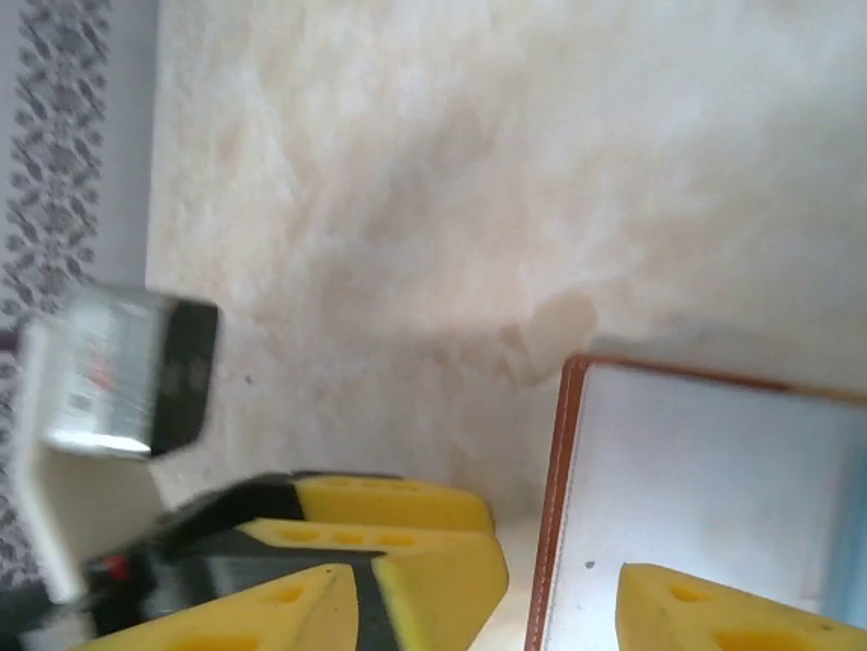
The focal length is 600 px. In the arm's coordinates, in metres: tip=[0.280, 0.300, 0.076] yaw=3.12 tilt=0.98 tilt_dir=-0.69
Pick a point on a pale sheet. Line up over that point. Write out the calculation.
Pale sheet: pixel (697, 482)
Where the gripper would land: (715, 534)
Gap right in the image ~ -0.005 m
Gap up in the image ~ 0.012 m
Image right, in the arm's axes = (cos(yaw), sin(yaw)) = (cos(3.12), sin(3.12)) = (-1.000, 0.022)
Image up, in the arm's axes = (-sin(yaw), cos(yaw)) = (-0.022, -1.000)
Move = gap right * image right + gap up * image up = -0.005 * (-1.000, 0.022) + 0.012 * (-0.022, -1.000) = (0.005, -0.012) m
Target = tip + move = (0.280, 0.300) + (0.005, -0.012) = (0.285, 0.288) m
Length of the move = sqrt(0.005**2 + (-0.012)**2) = 0.013 m
Lined up already (within 0.02 m)? 0.013 < 0.02, so yes
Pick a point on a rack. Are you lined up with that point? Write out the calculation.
Rack: pixel (114, 376)
Where the gripper would land: (715, 534)
Gap right in the image ~ -0.096 m
Gap up in the image ~ 0.039 m
Image right, in the arm's axes = (cos(yaw), sin(yaw)) = (cos(3.12), sin(3.12)) = (-1.000, 0.022)
Image up, in the arm's axes = (-sin(yaw), cos(yaw)) = (-0.022, -1.000)
Move = gap right * image right + gap up * image up = -0.096 * (-1.000, 0.022) + 0.039 * (-0.022, -1.000) = (0.095, -0.041) m
Target = tip + move = (0.280, 0.300) + (0.095, -0.041) = (0.375, 0.259) m
Length of the move = sqrt(0.095**2 + (-0.041)**2) = 0.103 m
Lined up (within 0.02 m)? 0.103 >= 0.02, so no
